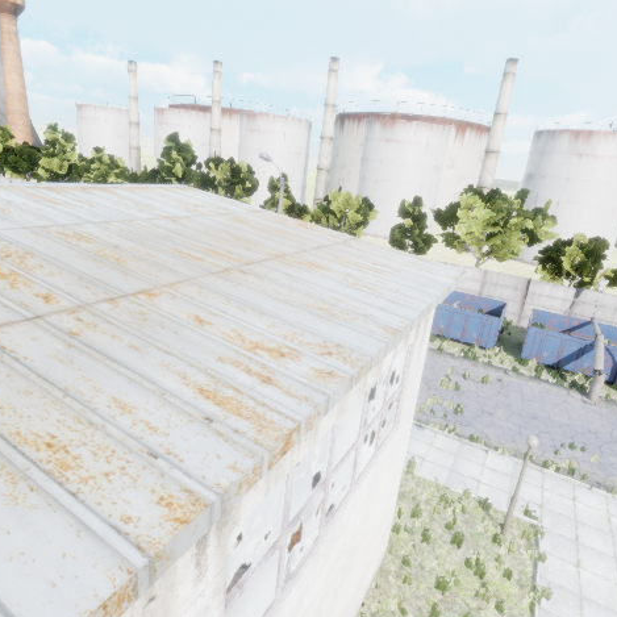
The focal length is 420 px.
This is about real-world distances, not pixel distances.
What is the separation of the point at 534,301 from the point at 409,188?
3713 cm

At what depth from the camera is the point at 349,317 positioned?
5476 mm

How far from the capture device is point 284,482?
4.62 metres

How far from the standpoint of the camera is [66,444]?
8.77 ft

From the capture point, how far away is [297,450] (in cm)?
444

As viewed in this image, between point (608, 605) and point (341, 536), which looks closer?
point (341, 536)

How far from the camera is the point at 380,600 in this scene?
10.1 m

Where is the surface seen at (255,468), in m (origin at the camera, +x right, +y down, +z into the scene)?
(-0.35, 1.07, 2.83)

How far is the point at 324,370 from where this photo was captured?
410cm

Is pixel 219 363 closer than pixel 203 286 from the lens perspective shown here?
Yes

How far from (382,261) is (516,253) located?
2994cm

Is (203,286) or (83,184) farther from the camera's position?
(83,184)

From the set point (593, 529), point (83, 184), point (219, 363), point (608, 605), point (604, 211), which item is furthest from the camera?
point (604, 211)

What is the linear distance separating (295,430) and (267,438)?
273 millimetres

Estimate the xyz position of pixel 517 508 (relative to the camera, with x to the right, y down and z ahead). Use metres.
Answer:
(6.91, 6.58, 13.81)

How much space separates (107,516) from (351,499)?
5387mm

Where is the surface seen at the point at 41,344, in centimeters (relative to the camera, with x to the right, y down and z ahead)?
(-227, 30, 363)

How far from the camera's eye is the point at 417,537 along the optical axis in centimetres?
1237

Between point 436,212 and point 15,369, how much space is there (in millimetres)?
37910

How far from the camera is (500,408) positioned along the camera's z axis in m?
19.8

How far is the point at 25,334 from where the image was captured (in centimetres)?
372

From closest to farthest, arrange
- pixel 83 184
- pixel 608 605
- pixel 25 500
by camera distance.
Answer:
pixel 25 500, pixel 83 184, pixel 608 605

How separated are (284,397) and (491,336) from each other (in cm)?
2510
